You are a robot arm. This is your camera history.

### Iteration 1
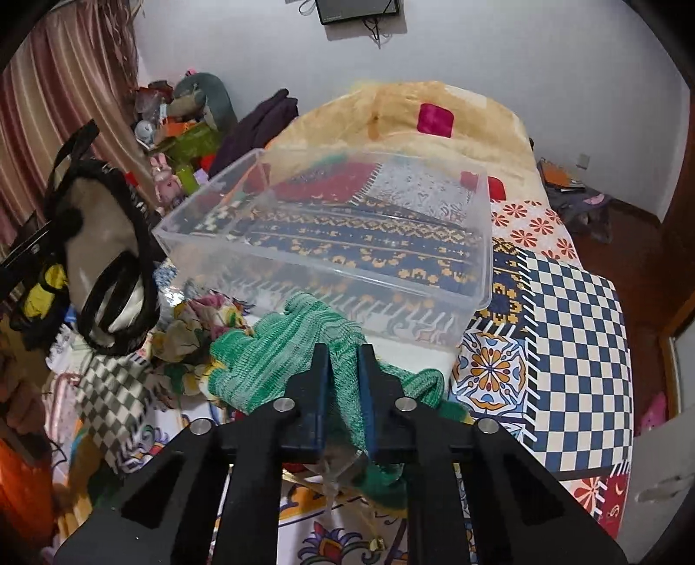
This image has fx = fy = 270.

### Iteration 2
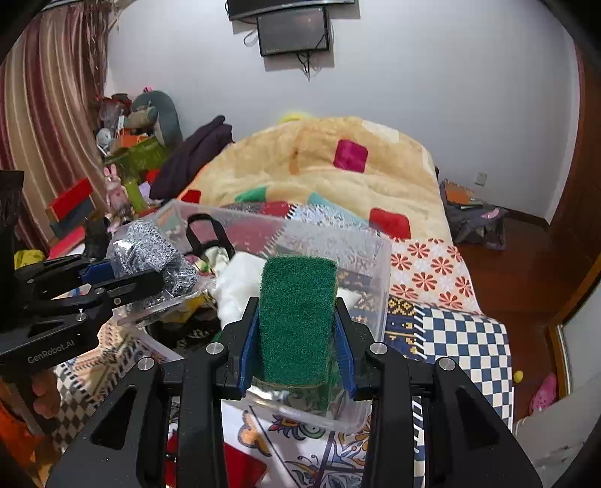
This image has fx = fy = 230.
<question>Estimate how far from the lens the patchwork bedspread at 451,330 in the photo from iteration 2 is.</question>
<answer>7.7 in</answer>
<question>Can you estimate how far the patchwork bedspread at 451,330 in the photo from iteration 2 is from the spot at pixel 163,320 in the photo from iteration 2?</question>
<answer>11.1 in</answer>
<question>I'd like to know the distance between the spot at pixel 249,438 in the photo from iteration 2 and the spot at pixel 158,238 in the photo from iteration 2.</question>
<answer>6.8 in</answer>
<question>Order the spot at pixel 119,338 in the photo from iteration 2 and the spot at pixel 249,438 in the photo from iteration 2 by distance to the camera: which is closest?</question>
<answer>the spot at pixel 249,438 in the photo from iteration 2</answer>
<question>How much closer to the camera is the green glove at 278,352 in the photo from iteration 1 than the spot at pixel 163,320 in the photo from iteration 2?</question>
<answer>2.2 in</answer>
